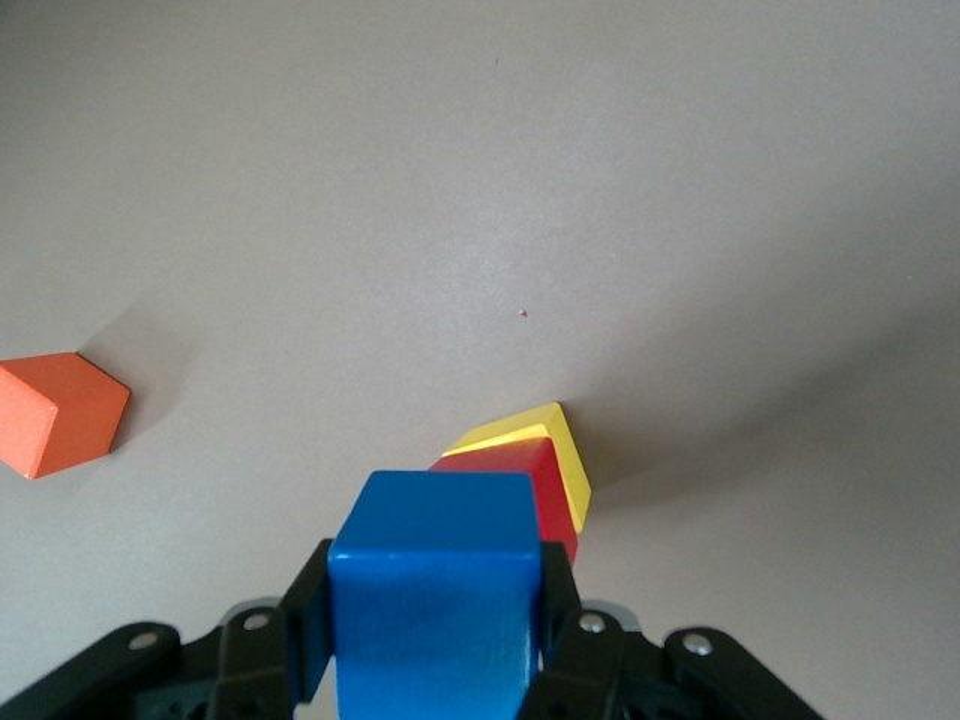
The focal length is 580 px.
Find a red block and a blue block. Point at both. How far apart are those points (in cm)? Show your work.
Red block: pixel (557, 503), depth: about 21.6 cm
Blue block: pixel (435, 593), depth: about 13.1 cm
Gap across the image: about 3.8 cm
Depth gap = 21.6 - 13.1 = 8.5 cm
Straight-line distance = sqrt(gap across the image^2 + depth gap^2) = sqrt(3.8^2 + 8.5^2) = 9.3 cm
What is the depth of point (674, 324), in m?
0.268
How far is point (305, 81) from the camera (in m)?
0.299
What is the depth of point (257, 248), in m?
0.319
